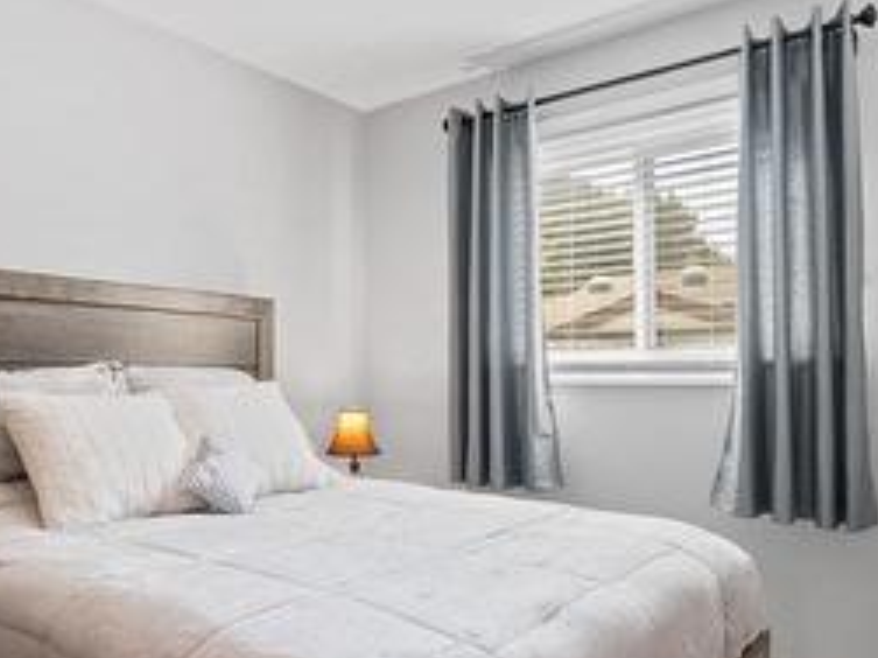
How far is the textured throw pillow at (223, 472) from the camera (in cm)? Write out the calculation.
Edge pixels: (183, 477), (262, 477)
True span ≈ 21.1 cm
Span in pixels = 262 - 183 = 79 px
Focal length ≈ 790 px
Depth = focal length * true span / span in pixels = 790 * 21.1 / 79 = 211.0 cm
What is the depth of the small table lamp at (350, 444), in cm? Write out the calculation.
Edge pixels: (355, 408), (355, 473)
True span ≈ 27.7 cm
Span in pixels = 473 - 408 = 65 px
Depth = focal length * true span / span in pixels = 790 * 27.7 / 65 = 336.7 cm
